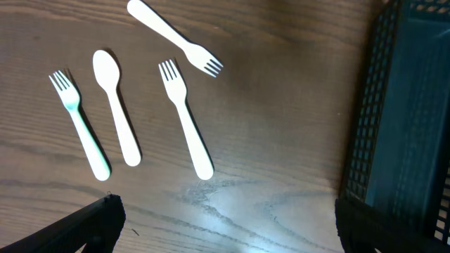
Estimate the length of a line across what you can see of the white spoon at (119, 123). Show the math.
Actual size ≈ 16.4 cm
Edges: (101, 50), (130, 166)
Size in pixels = √((130 − 101)² + (166 − 50)²) = 120 px
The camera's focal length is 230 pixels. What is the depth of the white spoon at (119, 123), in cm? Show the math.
Depth = focal length × actual size / size in pixels = 230 × 16.4 / 120 = 31.4 cm
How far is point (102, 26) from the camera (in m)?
0.316
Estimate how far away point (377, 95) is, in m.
0.243
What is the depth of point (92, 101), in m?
0.316
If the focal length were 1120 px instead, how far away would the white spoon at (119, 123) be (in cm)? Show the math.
Depth = focal length × actual size / size in pixels = 1120 × 16.4 / 120 = 153.1 cm
